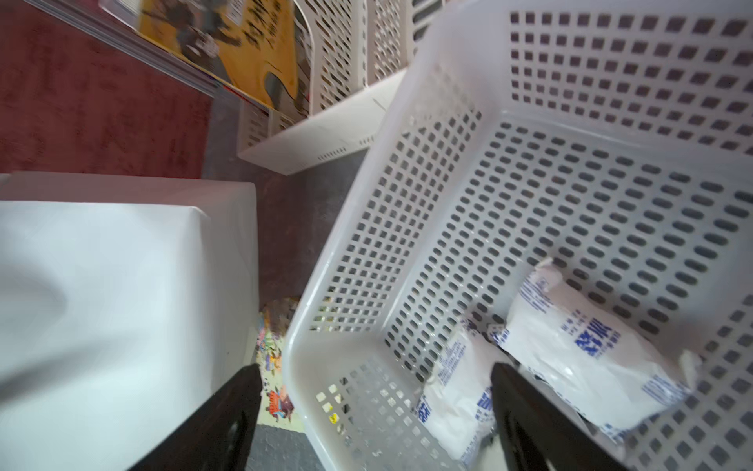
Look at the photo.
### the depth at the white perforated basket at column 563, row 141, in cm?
around 22.7 cm

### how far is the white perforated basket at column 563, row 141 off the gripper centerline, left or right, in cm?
16.3 cm right

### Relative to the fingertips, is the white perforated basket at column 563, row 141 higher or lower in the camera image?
higher

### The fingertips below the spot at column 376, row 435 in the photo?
no

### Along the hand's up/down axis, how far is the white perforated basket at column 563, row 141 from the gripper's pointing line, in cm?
5.1 cm up

